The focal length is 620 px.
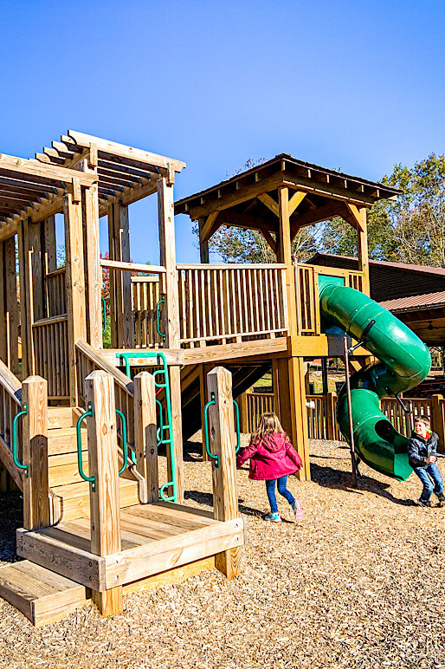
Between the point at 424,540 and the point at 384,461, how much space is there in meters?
2.51

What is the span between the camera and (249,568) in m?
5.74

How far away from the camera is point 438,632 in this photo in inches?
174

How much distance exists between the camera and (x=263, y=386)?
1128 inches

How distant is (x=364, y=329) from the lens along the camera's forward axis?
10330 mm

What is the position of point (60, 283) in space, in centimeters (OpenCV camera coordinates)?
(-228, -71, 866)

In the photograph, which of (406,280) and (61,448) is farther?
(406,280)

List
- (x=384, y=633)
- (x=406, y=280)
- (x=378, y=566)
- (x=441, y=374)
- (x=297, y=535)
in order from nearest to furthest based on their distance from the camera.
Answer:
(x=384, y=633) < (x=378, y=566) < (x=297, y=535) < (x=406, y=280) < (x=441, y=374)

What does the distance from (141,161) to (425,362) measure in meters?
5.53

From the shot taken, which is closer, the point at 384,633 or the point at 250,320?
the point at 384,633

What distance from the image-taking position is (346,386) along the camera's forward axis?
33.6 feet

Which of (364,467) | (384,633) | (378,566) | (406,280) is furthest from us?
(406,280)

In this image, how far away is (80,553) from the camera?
448cm

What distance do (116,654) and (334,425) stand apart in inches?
461

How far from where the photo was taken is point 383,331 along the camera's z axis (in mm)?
10041

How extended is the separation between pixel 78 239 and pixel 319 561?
4.68 m

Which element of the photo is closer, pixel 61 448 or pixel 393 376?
pixel 61 448

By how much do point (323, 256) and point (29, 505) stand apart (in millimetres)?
18166

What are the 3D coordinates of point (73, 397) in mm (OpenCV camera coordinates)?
(-1818, 764, 7474)

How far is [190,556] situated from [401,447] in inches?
208

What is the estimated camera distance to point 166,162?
325 inches

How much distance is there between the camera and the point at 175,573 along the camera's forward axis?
4945mm

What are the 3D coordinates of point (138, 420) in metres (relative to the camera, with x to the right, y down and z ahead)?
(-0.84, 0.86, 6.14)
